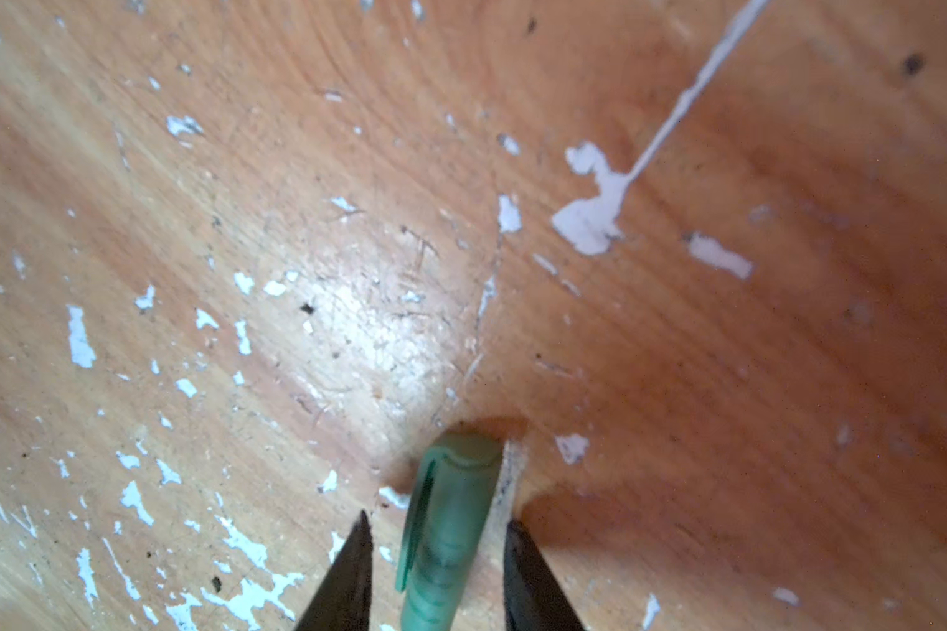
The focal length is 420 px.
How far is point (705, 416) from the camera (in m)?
0.077
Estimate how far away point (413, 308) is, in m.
0.087
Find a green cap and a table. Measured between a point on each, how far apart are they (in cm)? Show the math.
Green cap: pixel (445, 546), depth ≈ 9.1 cm
Table: pixel (758, 398), depth ≈ 7.3 cm
Offset across the image ≈ 6.4 cm
Depth offset = 9.1 - 7.3 = 1.8 cm
Straight-line distance = √(offset across the image² + depth offset²) = √(6.4² + 1.8²) = 6.6 cm
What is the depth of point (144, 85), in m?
0.087
